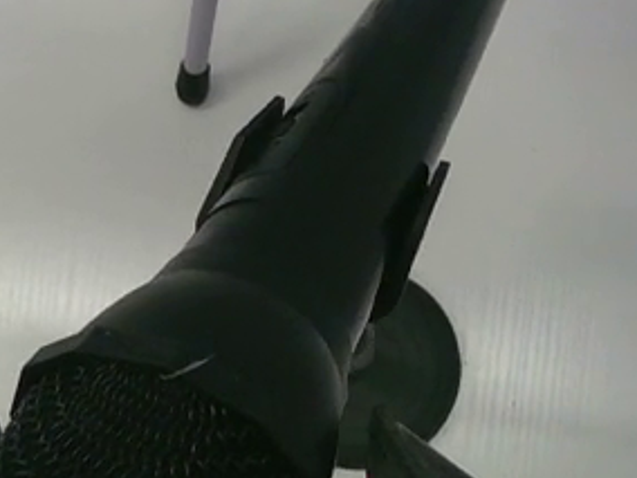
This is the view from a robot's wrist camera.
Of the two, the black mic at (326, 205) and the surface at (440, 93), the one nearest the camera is the black mic at (326, 205).
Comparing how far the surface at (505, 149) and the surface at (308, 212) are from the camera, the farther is the surface at (505, 149).
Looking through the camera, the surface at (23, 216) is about 20.3 inches away.
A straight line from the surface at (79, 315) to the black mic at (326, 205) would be 14.7 inches long.
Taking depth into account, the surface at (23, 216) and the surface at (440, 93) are 14.5 inches apart.
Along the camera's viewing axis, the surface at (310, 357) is 4.9 inches out.
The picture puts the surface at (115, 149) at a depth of 20.5 inches.
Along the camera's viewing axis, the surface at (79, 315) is 19.7 inches out.
